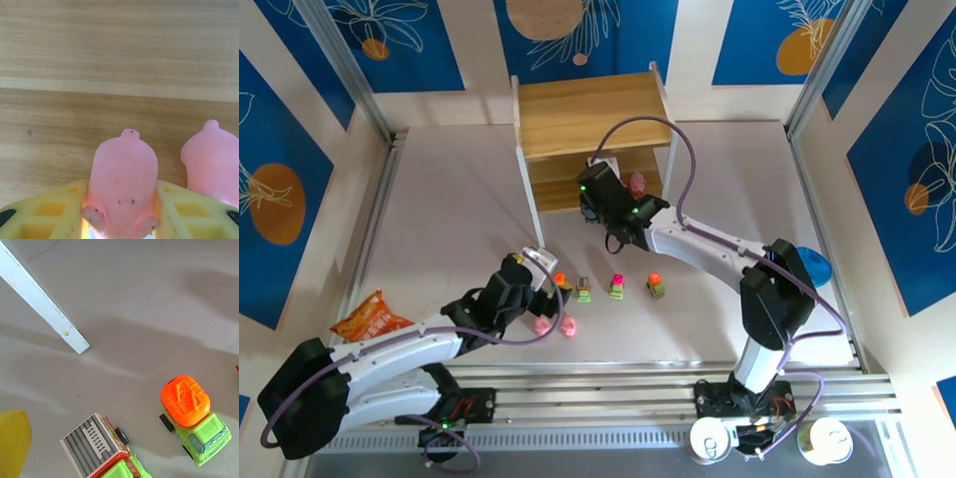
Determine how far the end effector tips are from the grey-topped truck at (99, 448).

74mm

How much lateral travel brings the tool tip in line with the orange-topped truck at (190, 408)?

18mm to the right

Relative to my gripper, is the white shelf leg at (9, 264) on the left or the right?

Left

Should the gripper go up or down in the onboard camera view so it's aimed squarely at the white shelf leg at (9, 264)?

Up

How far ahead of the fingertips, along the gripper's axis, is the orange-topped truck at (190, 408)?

48mm

